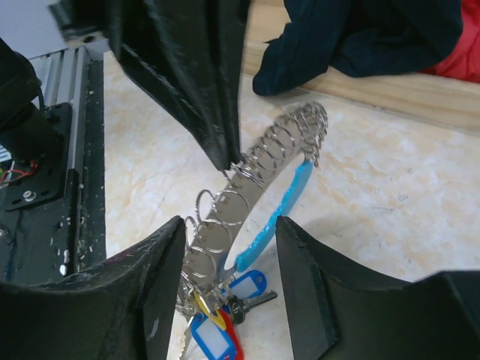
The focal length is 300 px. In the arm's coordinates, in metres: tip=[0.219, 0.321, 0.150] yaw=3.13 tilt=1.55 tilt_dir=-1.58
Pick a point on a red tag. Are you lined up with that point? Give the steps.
Red tag: at (230, 330)
Where the gripper would land, going straight down: (252, 303)
Gap right in the picture ~ -0.018 m
Gap up in the picture ~ -0.023 m
Picture right, in the arm's axes = (cos(yaw), sin(yaw)) = (cos(3.13), sin(3.13)) = (-1.000, 0.012)
Picture up, in the arm's axes = (-sin(yaw), cos(yaw)) = (-0.012, -1.000)
Move = gap right * picture right + gap up * picture up = -0.018 * (-1.000, 0.012) + (-0.023) * (-0.012, -1.000) = (0.018, 0.023) m
New position = tip + move = (0.219, 0.321) + (0.018, 0.023) = (0.237, 0.344) m
Distance to move = sqrt(0.018**2 + 0.023**2) = 0.029 m
Lined up (within 0.02 m)? 0.029 >= 0.02, so no
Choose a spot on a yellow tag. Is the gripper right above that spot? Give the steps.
Yellow tag: at (217, 319)
Where the gripper would land, going straight down: (252, 303)
Gap right in the picture ~ -0.024 m
Gap up in the picture ~ -0.021 m
Picture right, in the arm's axes = (cos(yaw), sin(yaw)) = (cos(3.13), sin(3.13)) = (-1.000, 0.012)
Picture up, in the arm's axes = (-sin(yaw), cos(yaw)) = (-0.012, -1.000)
Move = gap right * picture right + gap up * picture up = -0.024 * (-1.000, 0.012) + (-0.021) * (-0.012, -1.000) = (0.024, 0.021) m
New position = tip + move = (0.219, 0.321) + (0.024, 0.021) = (0.243, 0.342) m
Distance to move = sqrt(0.024**2 + 0.021**2) = 0.032 m
Lined up (within 0.02 m)? 0.032 >= 0.02, so no
